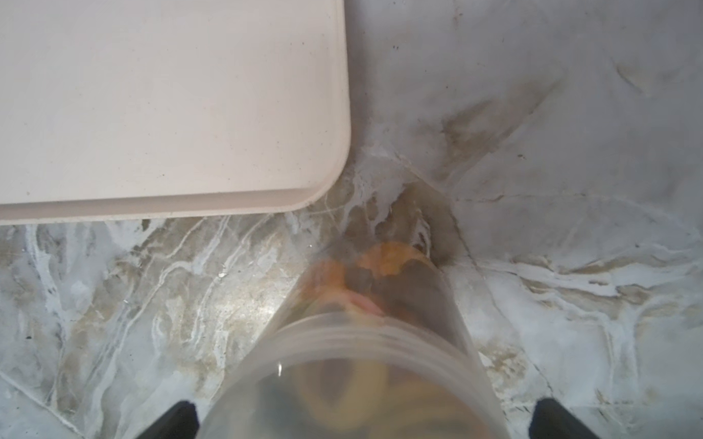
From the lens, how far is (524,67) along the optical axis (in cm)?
15.3

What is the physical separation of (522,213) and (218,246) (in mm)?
158

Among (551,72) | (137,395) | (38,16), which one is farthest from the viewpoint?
(137,395)

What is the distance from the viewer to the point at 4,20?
0.178 meters

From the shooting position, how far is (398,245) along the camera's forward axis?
0.565 feet

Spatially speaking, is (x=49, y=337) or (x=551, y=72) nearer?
(x=551, y=72)

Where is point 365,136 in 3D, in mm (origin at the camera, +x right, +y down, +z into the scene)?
(7, -38, 167)

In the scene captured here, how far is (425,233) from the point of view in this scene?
0.563 ft

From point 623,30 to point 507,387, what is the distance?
0.552 ft

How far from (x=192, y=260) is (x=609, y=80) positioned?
8.70 inches

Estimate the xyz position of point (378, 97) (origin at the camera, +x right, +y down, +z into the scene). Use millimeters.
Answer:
(13, -54, 163)

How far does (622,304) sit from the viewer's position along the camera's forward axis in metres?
0.164

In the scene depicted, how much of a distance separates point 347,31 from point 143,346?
0.198 m

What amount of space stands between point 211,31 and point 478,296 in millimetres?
178

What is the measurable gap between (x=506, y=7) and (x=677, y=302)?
0.508 feet

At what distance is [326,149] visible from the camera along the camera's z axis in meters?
0.169

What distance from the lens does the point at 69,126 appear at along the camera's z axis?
18.4cm

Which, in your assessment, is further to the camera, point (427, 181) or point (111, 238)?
point (111, 238)

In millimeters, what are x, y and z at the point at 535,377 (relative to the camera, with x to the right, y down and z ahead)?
(97, 78, 177)

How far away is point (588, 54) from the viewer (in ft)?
0.486

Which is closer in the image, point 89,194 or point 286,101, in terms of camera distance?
point 286,101

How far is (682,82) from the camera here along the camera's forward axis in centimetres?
14.5

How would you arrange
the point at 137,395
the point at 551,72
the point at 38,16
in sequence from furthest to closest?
the point at 137,395
the point at 38,16
the point at 551,72
